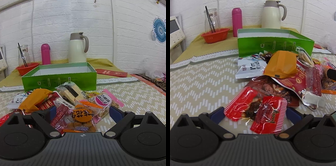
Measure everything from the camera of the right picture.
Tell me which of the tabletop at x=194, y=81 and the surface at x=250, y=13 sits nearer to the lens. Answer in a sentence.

Between the tabletop at x=194, y=81 and the surface at x=250, y=13, the lens is nearest to the tabletop at x=194, y=81.

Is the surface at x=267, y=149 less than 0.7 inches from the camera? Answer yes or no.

No

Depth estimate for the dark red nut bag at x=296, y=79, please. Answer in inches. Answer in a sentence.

The range from the camera to the dark red nut bag at x=296, y=79 is 7.2 inches.

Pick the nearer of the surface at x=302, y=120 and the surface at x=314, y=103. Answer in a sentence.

In the depth comparison of the surface at x=302, y=120 and the surface at x=314, y=103, the closer one is the surface at x=302, y=120.

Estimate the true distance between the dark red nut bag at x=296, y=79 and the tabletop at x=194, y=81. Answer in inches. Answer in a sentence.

The dark red nut bag at x=296, y=79 and the tabletop at x=194, y=81 sit about 9.7 inches from each other.

